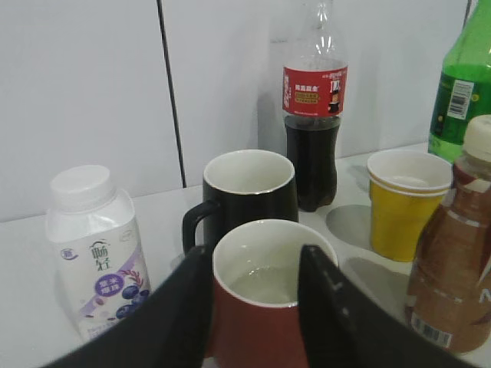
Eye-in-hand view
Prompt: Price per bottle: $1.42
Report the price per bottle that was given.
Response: The price given is $1.42 per bottle.

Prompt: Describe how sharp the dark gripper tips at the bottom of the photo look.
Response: Blurry and out of focus.

Prompt: How far forward of the tool tip is the cup at pixel (264, 336), along the tool axis?
Response: The along-axis distance from the fingertips to the cup at pixel (264, 336) works out to 2.0 inches.

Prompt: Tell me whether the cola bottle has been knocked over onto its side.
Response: No, it's upright.

Prompt: What's the left-right and up-down distance between where the gripper is pointing and the cup at pixel (264, 336)?
Response: Getting the TCP in line with the cup at pixel (264, 336) takes 0.3 inches right and 2.9 inches down.

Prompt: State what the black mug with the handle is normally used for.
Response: Drinking hot beverages.

